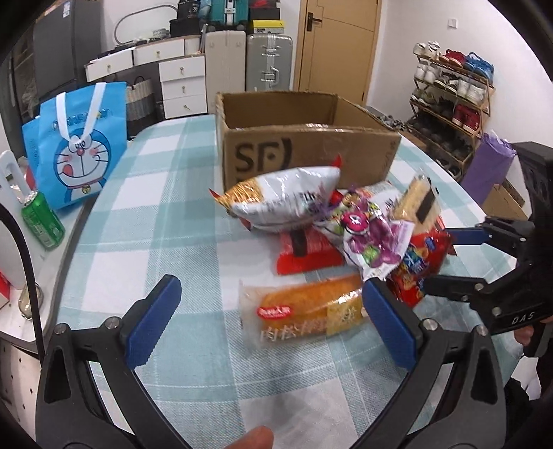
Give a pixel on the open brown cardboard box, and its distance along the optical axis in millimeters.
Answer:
[306, 149], 211 millimeters

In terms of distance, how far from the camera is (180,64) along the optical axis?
3.987ft

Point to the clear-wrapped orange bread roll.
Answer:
(306, 311)

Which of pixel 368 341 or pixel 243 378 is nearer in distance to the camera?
pixel 243 378

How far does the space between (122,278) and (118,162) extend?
289 mm

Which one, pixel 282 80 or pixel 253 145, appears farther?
pixel 282 80

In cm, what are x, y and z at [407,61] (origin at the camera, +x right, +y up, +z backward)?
(147.0, 177.1, -155.1)

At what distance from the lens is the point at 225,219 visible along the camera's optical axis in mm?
260

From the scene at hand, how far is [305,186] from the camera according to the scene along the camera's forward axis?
0.168 metres

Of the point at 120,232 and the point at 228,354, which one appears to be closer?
the point at 228,354

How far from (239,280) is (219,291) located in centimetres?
2.3

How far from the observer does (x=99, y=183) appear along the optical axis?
0.388 metres

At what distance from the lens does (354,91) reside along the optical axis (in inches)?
89.11

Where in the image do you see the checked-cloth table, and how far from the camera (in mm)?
(165, 205), 269 mm

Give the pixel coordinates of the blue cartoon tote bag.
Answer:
[79, 145]

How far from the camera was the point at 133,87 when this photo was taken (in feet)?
3.911

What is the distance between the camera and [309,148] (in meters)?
0.212

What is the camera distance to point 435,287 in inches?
5.15

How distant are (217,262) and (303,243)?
9.1cm

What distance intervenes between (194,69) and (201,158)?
1.511 metres

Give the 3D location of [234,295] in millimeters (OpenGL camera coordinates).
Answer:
(-39, -67, -194)
